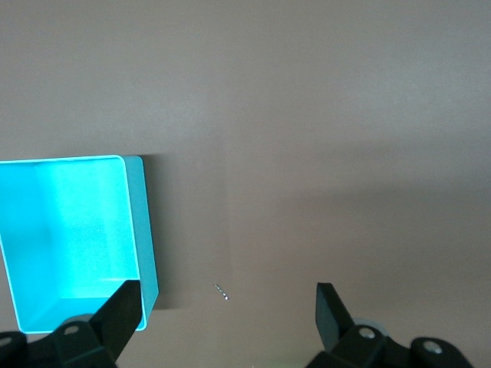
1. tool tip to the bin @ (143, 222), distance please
approx. 445 mm
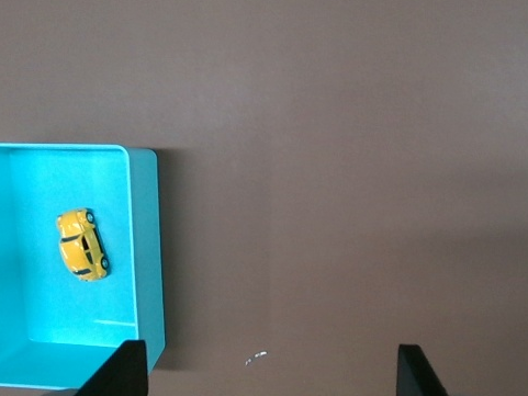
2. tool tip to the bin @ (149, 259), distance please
approx. 450 mm
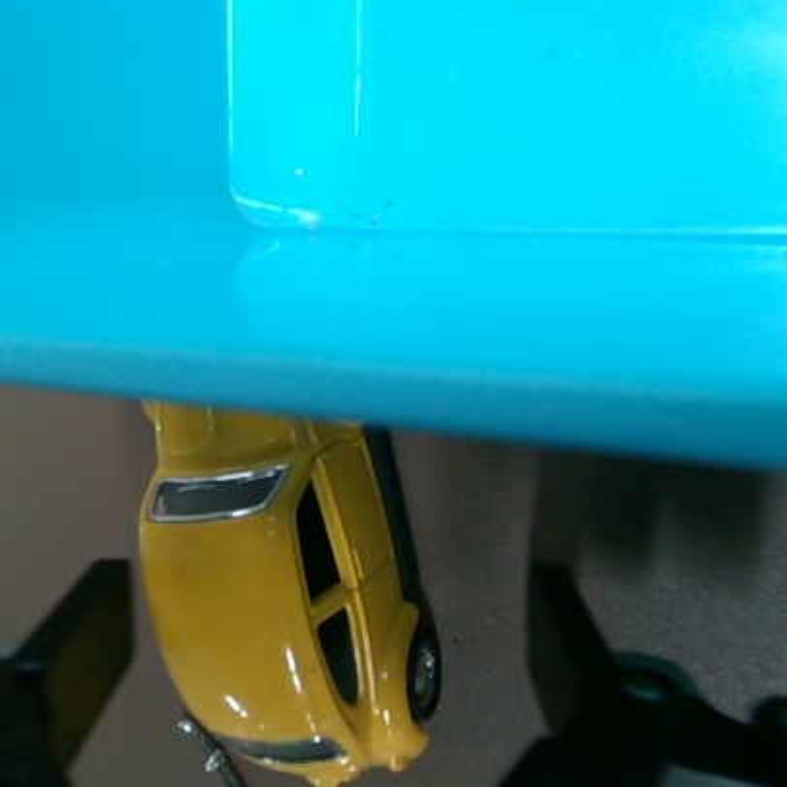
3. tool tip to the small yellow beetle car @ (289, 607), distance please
approx. 34 mm
